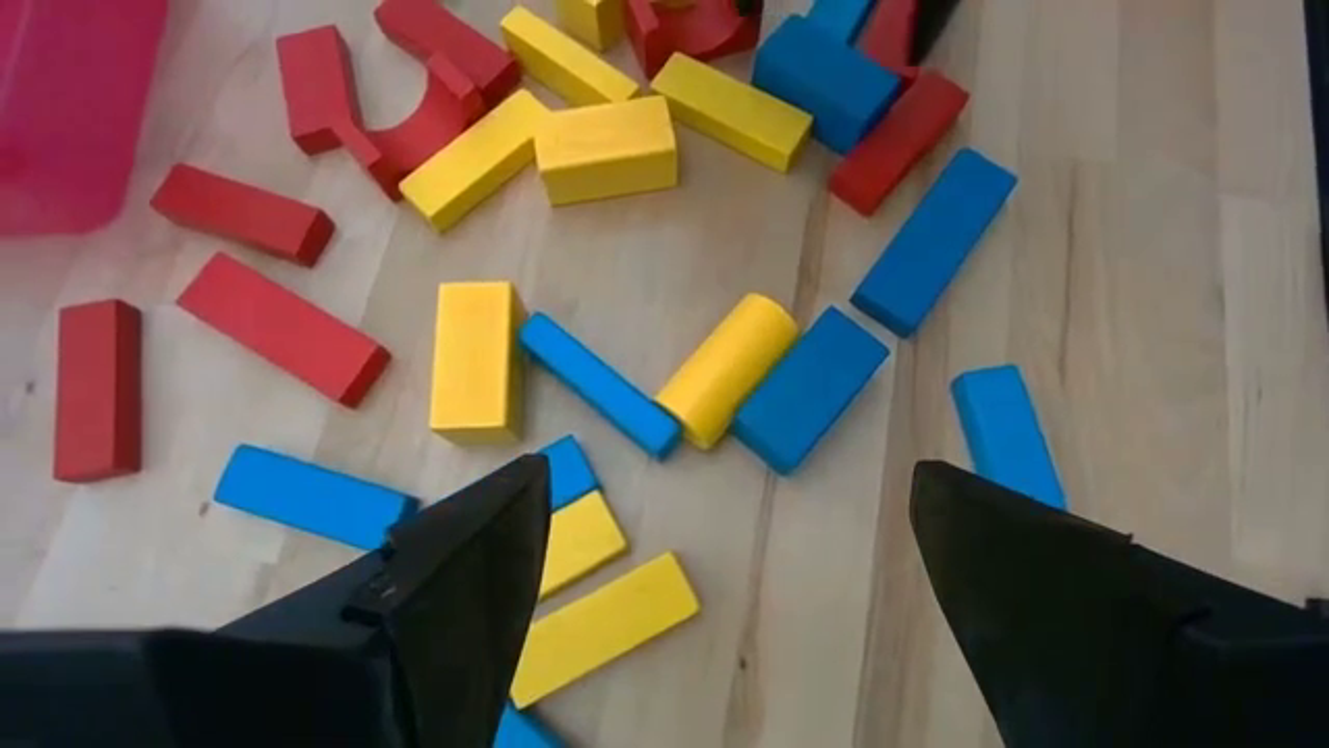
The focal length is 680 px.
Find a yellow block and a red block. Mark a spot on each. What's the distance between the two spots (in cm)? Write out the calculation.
Yellow block: pixel (721, 372), depth ≈ 26.2 cm
Red block: pixel (256, 312), depth ≈ 28.7 cm
Difference across the image ≈ 20.0 cm
Depth difference = 28.7 - 26.2 = 2.5 cm
Distance = √(difference across the image² + depth difference²) = √(20.0² + 2.5²) = 20.2 cm
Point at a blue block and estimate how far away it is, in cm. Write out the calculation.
Location: (916, 269)
Edge pixels: (907, 221), (962, 261)
Apparent span = √((962 - 907)² + (261 - 221)²) = 68 px
Physical span ≈ 2.9 cm
Distance from the camera = focal length × physical span / apparent span = 680 × 2.9 / 68 = 29.0 cm
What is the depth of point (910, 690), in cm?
25.4
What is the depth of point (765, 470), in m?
0.279
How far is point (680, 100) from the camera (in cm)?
31.3
